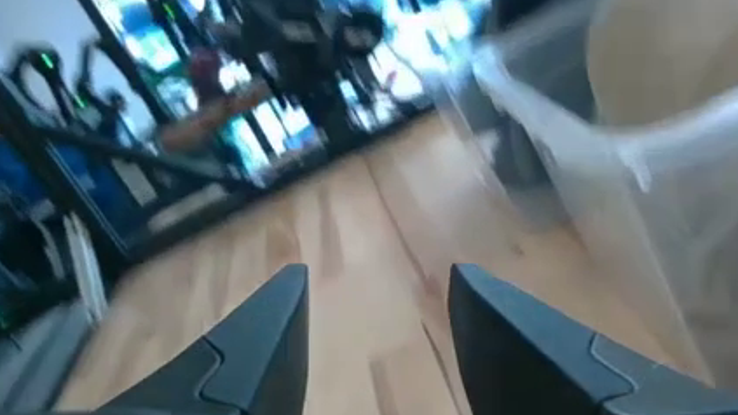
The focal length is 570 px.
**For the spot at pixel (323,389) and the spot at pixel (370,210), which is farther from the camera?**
the spot at pixel (370,210)

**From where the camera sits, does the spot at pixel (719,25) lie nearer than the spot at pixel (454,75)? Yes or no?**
yes

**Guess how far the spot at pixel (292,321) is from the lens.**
79mm

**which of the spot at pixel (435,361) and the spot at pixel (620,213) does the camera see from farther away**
the spot at pixel (435,361)

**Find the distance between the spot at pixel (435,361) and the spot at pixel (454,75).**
182mm

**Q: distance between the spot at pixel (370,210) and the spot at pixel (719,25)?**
379mm

